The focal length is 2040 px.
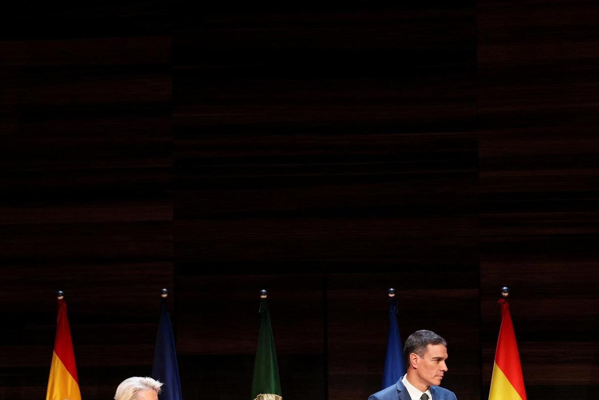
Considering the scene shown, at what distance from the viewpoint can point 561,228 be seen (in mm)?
11416

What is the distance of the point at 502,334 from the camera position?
10.7 meters

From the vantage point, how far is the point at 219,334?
1170 centimetres

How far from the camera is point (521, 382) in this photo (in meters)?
10.6

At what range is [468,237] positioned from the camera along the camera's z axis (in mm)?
11500

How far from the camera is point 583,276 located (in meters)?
11.3

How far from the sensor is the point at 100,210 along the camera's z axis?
12.0 m

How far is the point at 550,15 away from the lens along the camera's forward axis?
1158 cm

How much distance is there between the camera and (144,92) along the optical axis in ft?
39.4

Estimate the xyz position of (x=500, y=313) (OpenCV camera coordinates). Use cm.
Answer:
(112, 63, 1133)
